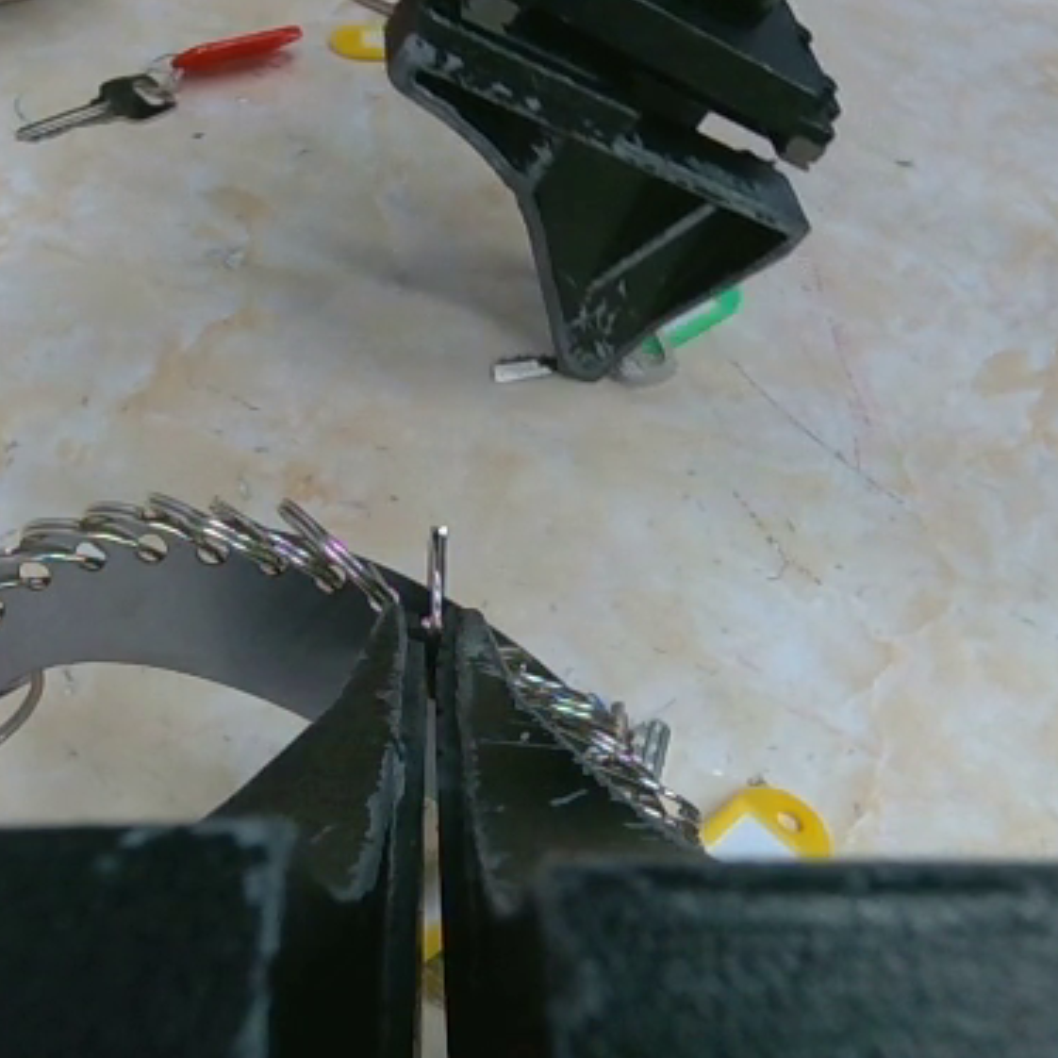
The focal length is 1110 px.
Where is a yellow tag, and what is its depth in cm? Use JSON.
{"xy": [765, 821], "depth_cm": 22.7}
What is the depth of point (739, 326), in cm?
32.9
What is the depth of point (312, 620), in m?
0.158
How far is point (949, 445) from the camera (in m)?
0.307
